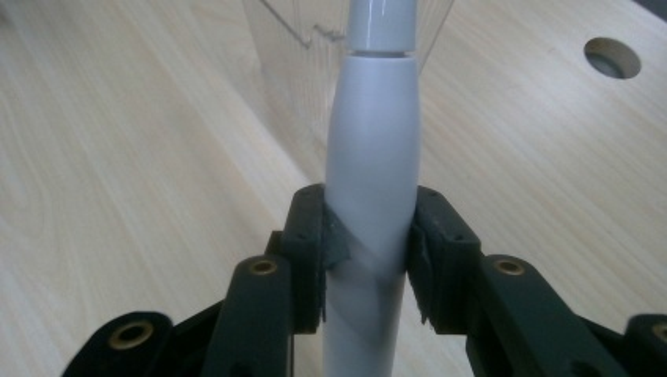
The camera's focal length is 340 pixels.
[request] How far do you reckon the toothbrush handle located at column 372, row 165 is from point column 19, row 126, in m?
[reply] 0.294m.
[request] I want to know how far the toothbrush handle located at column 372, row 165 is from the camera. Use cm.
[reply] 8.1cm.
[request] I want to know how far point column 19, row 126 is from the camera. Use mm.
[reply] 249mm.
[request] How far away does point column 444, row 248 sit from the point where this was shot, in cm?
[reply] 7.3cm.
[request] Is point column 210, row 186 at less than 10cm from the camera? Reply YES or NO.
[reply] NO.
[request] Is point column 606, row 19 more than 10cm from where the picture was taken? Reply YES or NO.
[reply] YES.
